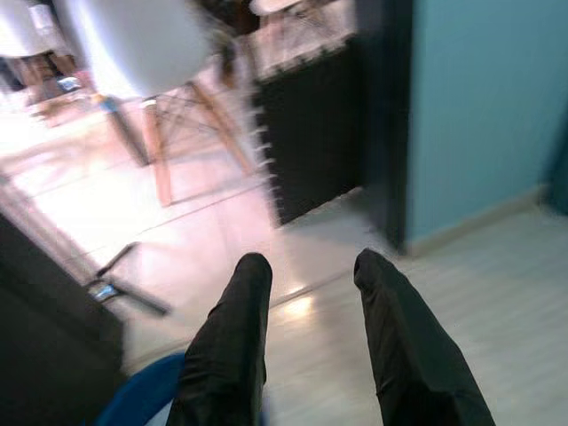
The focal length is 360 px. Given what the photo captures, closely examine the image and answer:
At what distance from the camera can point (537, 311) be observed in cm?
83.7

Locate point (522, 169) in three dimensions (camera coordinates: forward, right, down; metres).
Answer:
(0.963, 0.636, -0.112)

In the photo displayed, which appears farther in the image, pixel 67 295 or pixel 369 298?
pixel 67 295

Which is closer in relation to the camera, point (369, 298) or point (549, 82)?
point (369, 298)

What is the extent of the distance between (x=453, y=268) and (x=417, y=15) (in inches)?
24.95

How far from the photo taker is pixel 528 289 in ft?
2.857

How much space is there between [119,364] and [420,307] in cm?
109.5

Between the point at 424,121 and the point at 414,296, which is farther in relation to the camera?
the point at 424,121

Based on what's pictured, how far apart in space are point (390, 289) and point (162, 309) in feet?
3.646

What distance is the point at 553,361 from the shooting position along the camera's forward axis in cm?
78.1

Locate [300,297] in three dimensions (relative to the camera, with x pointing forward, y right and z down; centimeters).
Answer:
(101.0, 4.0, 24.3)

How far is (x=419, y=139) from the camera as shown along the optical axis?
31.38 inches

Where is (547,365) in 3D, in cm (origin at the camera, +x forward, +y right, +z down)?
(78.0, 57.0, 33.7)

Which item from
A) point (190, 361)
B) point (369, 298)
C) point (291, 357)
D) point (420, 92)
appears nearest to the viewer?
point (190, 361)

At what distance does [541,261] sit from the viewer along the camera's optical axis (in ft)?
2.981

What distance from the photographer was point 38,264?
877 millimetres

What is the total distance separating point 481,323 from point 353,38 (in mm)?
722

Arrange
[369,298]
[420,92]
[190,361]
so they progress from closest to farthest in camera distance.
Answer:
[190,361], [369,298], [420,92]

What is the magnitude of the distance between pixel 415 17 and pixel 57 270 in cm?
100.5

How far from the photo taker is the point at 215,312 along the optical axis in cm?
7.5

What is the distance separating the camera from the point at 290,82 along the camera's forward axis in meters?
0.818

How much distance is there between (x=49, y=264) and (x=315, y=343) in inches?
27.67

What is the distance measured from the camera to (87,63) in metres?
1.003
